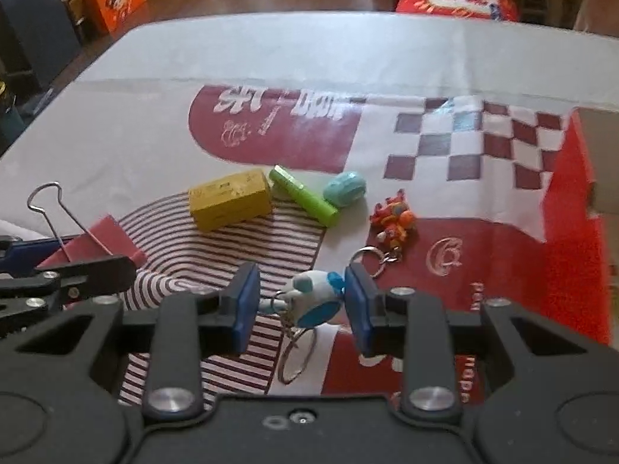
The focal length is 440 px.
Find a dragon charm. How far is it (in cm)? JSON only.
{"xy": [392, 220], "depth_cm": 36.2}
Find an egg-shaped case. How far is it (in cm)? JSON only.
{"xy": [344, 189], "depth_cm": 38.1}
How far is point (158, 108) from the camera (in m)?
0.54
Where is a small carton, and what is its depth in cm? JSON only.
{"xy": [230, 207], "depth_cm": 38.2}
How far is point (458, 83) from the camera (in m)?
0.50
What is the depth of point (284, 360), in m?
0.29
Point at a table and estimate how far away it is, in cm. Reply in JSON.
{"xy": [254, 49], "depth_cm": 61.1}
